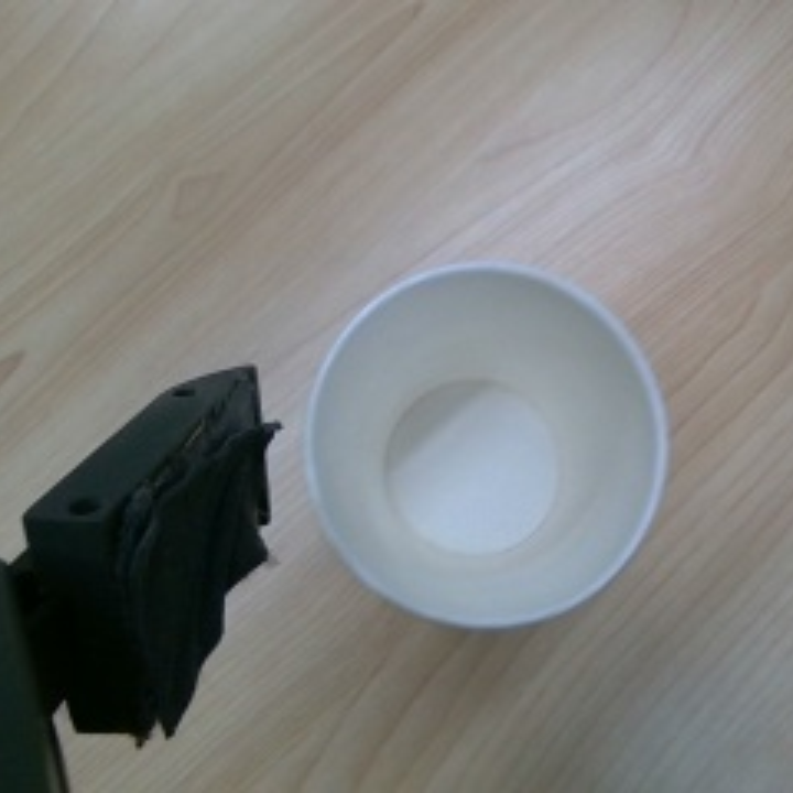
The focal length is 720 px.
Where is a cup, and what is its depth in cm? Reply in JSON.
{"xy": [487, 434], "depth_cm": 22.3}
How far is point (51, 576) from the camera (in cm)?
6.5
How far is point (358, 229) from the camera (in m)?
0.234
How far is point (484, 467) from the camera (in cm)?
22.1
